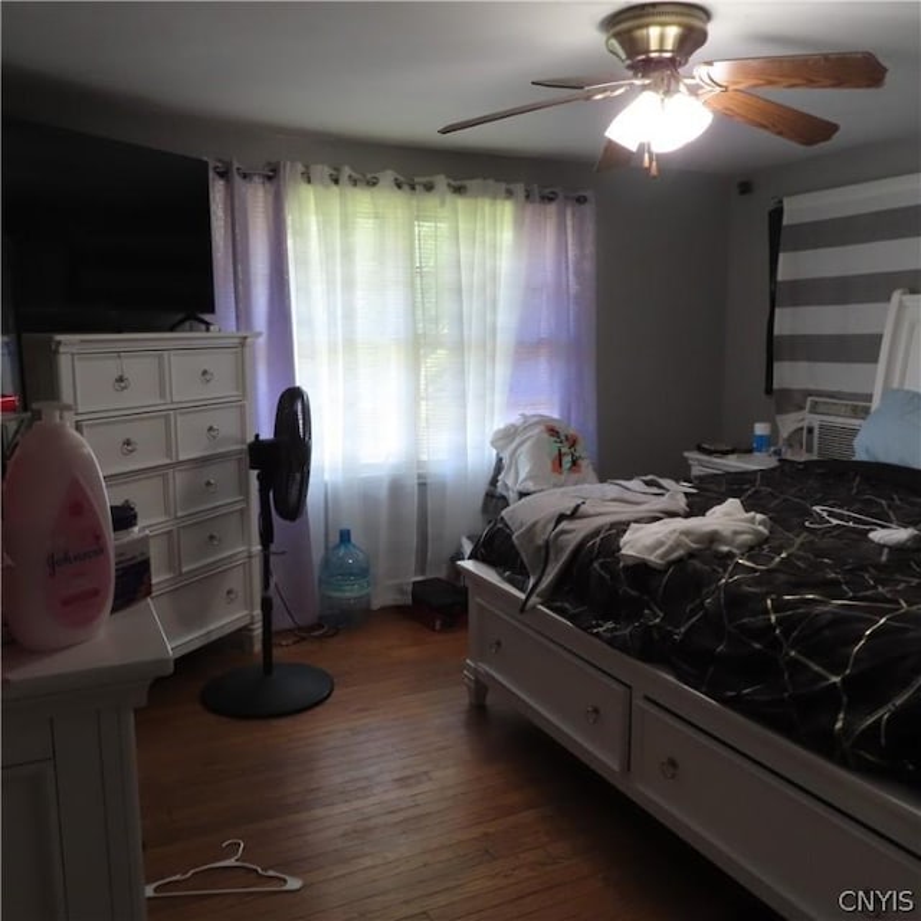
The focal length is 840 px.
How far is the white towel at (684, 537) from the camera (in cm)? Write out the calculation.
Endpoints: (619, 556), (767, 518)
Actual size ≈ 40.4 cm
Apparent size = √((767 − 619)² + (556 − 518)²) = 153 px
Distance from the camera = focal length × actual size ÷ apparent size = 840 × 40.4 ÷ 153 = 221.8 cm
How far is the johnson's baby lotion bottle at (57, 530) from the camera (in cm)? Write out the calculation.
Endpoints: (57, 410), (57, 651)
Actual size ≈ 25.2 cm
Apparent size = 651 − 410 = 241 px
Distance from the camera = focal length × actual size ÷ apparent size = 840 × 25.2 ÷ 241 = 87.8 cm
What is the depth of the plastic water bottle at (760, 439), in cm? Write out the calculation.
Endpoints: (762, 421), (761, 453)
Actual size ≈ 16.5 cm
Apparent size = √((762 − 761)² + (453 − 421)²) = 32 px
Distance from the camera = focal length × actual size ÷ apparent size = 840 × 16.5 ÷ 32 = 433.1 cm
